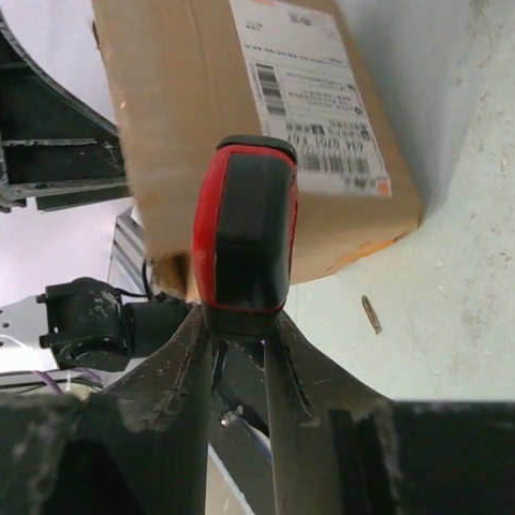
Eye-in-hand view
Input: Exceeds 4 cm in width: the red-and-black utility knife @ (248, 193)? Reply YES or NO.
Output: NO
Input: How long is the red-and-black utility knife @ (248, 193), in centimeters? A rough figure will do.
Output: I'd say 5 cm.
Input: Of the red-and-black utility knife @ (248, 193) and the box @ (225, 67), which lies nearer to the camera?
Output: I'd say the red-and-black utility knife.
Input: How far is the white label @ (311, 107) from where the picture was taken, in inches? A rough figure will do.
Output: About 10 in from the camera.
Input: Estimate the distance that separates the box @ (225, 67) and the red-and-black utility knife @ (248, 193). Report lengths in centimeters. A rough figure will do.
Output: Best guess: 15 cm.
